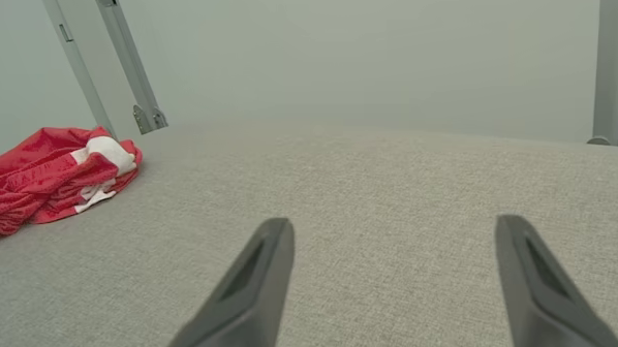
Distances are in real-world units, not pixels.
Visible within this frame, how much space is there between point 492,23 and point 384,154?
367mm

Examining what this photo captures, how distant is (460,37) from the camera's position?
752 millimetres

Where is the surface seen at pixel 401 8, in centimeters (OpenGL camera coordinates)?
(14.5, 25.6, -78.8)

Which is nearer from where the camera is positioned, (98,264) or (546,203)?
(546,203)

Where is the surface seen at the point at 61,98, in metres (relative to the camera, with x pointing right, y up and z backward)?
(-0.509, 0.155, -1.135)

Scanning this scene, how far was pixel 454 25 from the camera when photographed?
0.747m

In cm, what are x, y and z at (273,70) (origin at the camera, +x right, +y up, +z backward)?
(-6.5, 19.9, -101.2)

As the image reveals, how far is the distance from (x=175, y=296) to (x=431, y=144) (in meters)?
0.266

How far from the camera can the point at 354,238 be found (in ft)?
1.161

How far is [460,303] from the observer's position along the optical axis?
27.4 cm

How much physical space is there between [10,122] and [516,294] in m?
1.151

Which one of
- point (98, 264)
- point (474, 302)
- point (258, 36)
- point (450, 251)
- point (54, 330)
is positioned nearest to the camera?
point (474, 302)

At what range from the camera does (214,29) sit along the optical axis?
3.457ft

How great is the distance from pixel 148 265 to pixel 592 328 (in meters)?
0.358

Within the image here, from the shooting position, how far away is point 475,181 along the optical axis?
0.389 m

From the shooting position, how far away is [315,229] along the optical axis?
1.233ft

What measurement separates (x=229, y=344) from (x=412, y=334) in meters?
0.205

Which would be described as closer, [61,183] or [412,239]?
[412,239]

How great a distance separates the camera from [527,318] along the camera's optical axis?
3.17 inches

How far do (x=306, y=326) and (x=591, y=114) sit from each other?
588mm

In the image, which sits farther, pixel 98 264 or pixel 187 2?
pixel 187 2

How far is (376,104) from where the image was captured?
902mm

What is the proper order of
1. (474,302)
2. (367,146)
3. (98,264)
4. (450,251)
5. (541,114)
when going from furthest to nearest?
(541,114) > (367,146) > (98,264) > (450,251) > (474,302)
